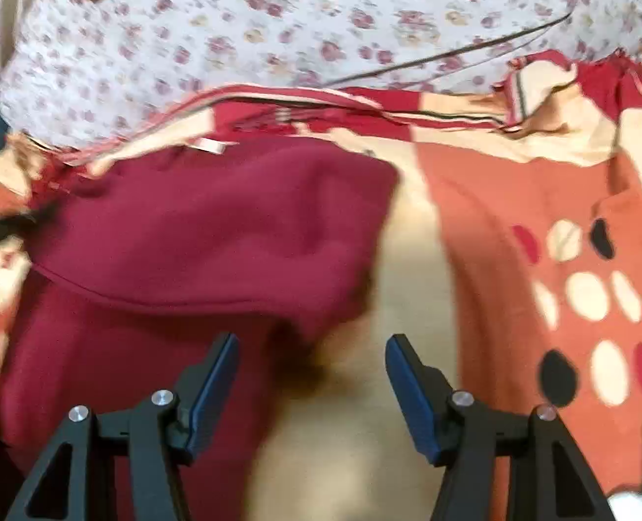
- Can you tell how far point [320, 429] is from the camera?
Options: 13.6 cm | 3.3 cm | 1.6 cm | 6.7 cm
- 13.6 cm
- From this vantage point, how far off is point [175, 92]?
Options: 19.4 cm | 35.9 cm
- 35.9 cm
- I need the depth offset of point [125, 172] relative to point [274, 438], please.
Options: 3.4 cm | 17.9 cm | 5.9 cm | 10.3 cm
- 17.9 cm
- Find the distance between point [320, 429] and point [249, 258].
Options: 10.1 cm | 2.5 cm | 5.0 cm
- 10.1 cm
